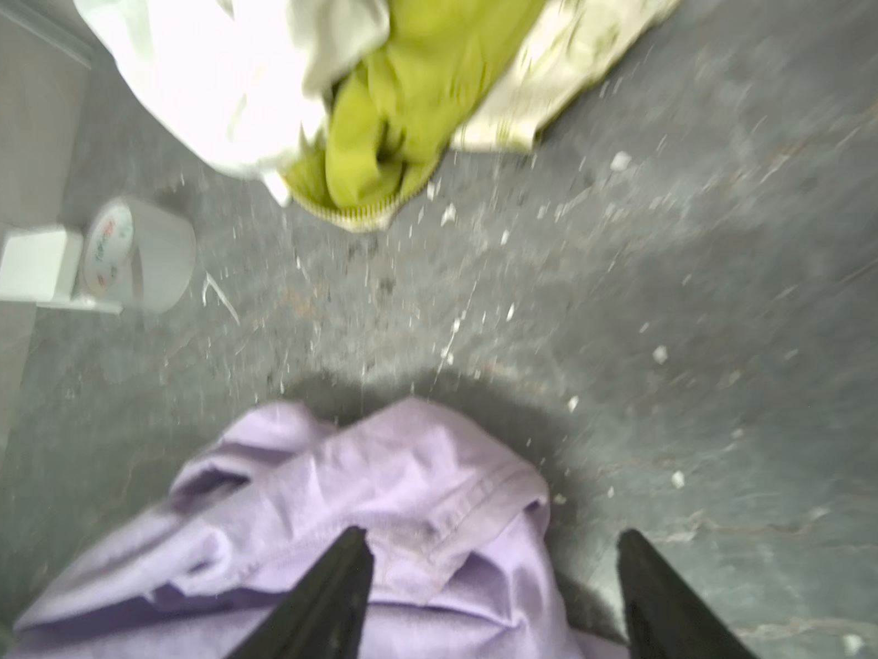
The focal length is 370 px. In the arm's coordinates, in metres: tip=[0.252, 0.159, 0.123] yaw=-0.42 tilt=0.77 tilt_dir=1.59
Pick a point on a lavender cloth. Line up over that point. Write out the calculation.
Lavender cloth: at (164, 596)
Going straight down, the gripper lands at: (573, 478)
Gap right in the image ≈ -0.192 m
Gap up in the image ≈ -0.052 m
Image right, in the arm's axes = (cos(yaw), sin(yaw)) = (cos(-0.42), sin(-0.42)) = (0.913, -0.408)
Image up, in the arm's axes = (-sin(yaw), cos(yaw)) = (0.408, 0.913)
Move = gap right · image right + gap up · image up = -0.192 · (0.913, -0.408) + (-0.052) · (0.408, 0.913) = (-0.197, 0.031) m
New position = tip + move = (0.252, 0.159) + (-0.197, 0.031) = (0.055, 0.190) m
Distance to move = √((-0.197)² + 0.031²) = 0.199 m
Lined up to begin with (within 0.02 m)? 0.199 ≥ 0.02, so no
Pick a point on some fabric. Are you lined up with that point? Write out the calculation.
Fabric: at (234, 70)
Going straight down, the gripper lands at: (573, 478)
Gap right in the image ≈ -0.164 m
Gap up in the image ≈ 0.211 m
Image right, in the arm's axes = (cos(yaw), sin(yaw)) = (cos(-0.42), sin(-0.42)) = (0.913, -0.408)
Image up, in the arm's axes = (-sin(yaw), cos(yaw)) = (0.408, 0.913)
Move = gap right · image right + gap up · image up = -0.164 · (0.913, -0.408) + 0.211 · (0.408, 0.913) = (-0.064, 0.260) m
New position = tip + move = (0.252, 0.159) + (-0.064, 0.260) = (0.188, 0.419) m
Distance to move = √((-0.064)² + 0.260²) = 0.268 m
Lined up (within 0.02 m)? 0.268 ≥ 0.02, so no
